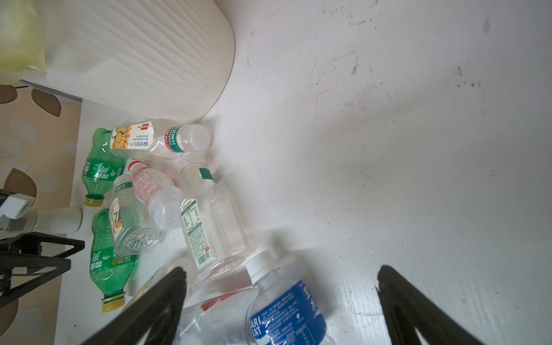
In which lateral direction, left or right, does the white-capped bottle at x=156, y=138 sit relative to the gripper? -> left
tcp to the white-capped bottle at x=156, y=138 along the approach axis, how far
In mm, please. -> 234 millimeters
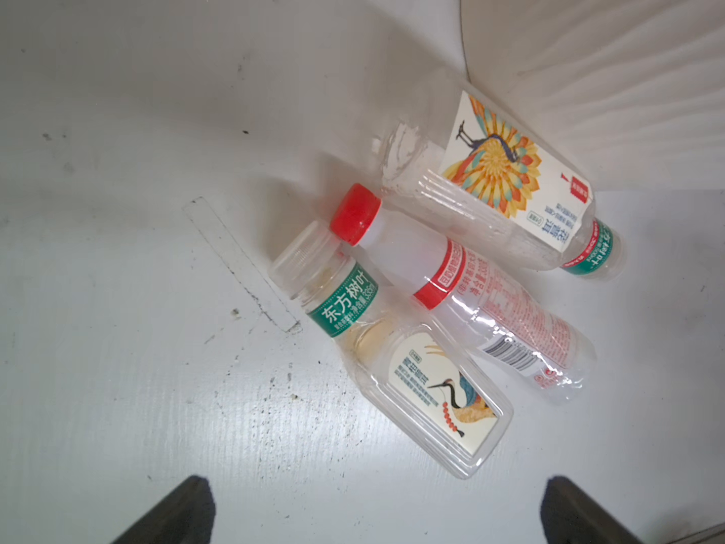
In which lateral direction, left or right, does the white cap at x=307, y=254 sit relative to the gripper? -> left
tcp to the white cap at x=307, y=254 along the approach axis, how far
In mm, please. -> 102 millimeters
